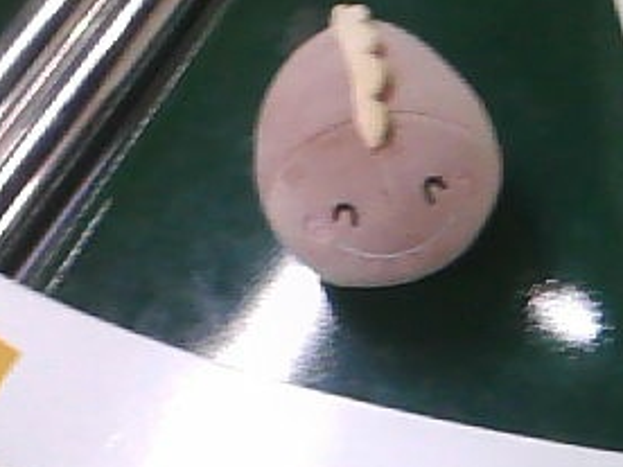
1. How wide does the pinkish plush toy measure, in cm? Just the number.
8
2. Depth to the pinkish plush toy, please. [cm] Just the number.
34
